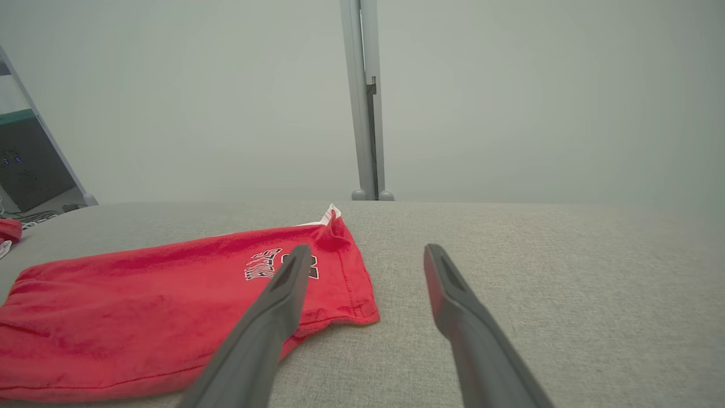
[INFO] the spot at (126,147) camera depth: 82.5 centimetres
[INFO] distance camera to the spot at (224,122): 72.7 centimetres
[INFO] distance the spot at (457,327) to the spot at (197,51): 82.7 centimetres
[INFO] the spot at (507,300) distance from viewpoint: 21.8 centimetres
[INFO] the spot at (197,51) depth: 64.4 centimetres
